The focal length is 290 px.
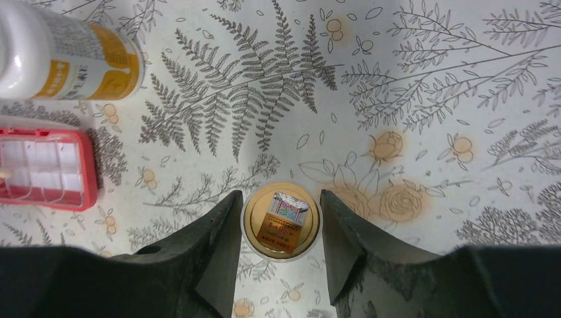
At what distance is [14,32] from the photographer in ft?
0.43

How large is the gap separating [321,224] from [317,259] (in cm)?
8.6

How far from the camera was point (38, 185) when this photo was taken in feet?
0.82

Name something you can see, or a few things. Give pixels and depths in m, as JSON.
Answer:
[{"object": "round gold bottle cap", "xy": [281, 222], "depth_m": 0.137}]

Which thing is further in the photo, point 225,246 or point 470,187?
point 470,187

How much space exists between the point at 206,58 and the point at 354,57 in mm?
101

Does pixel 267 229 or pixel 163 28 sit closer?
pixel 267 229

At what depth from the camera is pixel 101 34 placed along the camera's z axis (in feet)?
0.59

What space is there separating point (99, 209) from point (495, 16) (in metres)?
0.32

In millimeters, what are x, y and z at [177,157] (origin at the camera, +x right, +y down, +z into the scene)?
(-82, -4, 222)

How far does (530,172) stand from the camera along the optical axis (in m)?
0.17

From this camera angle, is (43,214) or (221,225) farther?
(43,214)

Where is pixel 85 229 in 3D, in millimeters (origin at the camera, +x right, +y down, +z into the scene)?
(-178, 61, 256)

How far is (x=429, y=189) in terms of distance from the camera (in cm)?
18.7

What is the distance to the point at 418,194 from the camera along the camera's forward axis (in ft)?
0.62

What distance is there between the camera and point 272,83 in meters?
0.20

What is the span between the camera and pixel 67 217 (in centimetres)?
25.8

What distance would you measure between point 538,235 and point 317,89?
16.7 centimetres
